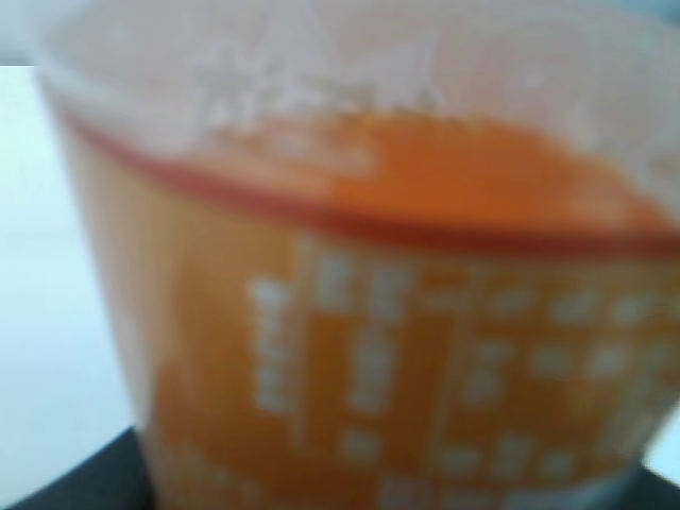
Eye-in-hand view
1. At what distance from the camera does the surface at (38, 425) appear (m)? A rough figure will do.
0.19 meters
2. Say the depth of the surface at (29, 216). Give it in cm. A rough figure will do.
27 centimeters
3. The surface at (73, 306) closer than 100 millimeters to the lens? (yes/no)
no
